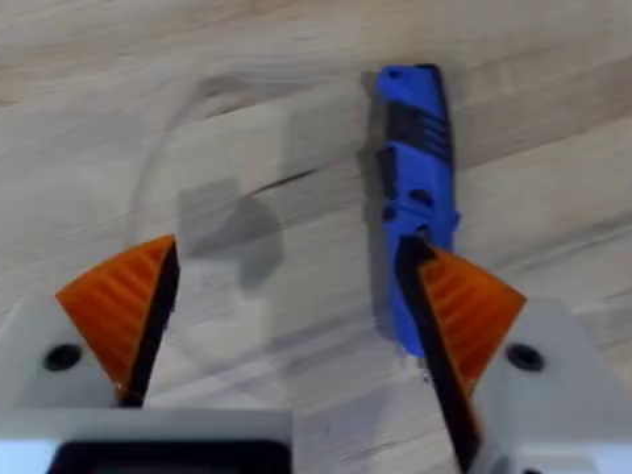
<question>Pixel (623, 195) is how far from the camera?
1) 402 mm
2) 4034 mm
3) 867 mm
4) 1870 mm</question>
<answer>1)</answer>
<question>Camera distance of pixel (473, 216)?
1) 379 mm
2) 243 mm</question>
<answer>1)</answer>
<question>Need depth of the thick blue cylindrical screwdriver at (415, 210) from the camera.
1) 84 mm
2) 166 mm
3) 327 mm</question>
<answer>3)</answer>
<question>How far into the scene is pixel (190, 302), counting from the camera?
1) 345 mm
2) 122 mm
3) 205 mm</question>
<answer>1)</answer>
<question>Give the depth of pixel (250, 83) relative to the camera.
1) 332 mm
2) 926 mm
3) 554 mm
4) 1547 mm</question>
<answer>1)</answer>
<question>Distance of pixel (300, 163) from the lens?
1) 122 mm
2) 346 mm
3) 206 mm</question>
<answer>2)</answer>
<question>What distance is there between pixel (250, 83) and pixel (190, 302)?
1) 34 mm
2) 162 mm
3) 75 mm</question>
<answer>2)</answer>
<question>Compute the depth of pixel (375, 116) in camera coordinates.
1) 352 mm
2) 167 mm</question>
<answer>1)</answer>
